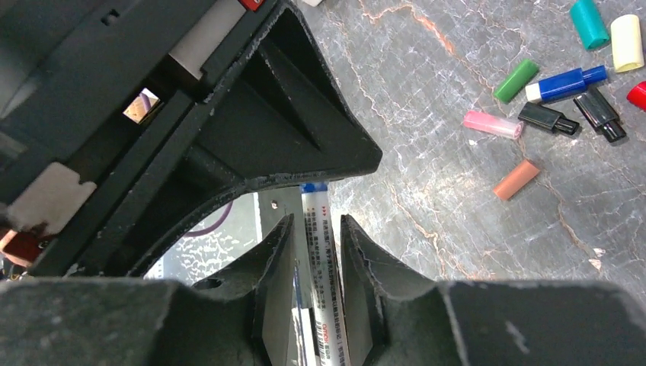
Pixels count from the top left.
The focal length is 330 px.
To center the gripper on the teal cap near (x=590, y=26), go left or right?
right
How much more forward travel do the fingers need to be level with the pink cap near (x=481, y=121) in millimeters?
108 millimetres
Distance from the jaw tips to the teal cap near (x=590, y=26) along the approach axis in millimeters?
123 millimetres
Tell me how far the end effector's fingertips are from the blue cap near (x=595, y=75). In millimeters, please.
194 millimetres
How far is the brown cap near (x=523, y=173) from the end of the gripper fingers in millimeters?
158 millimetres
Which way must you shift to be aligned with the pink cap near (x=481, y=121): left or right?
right
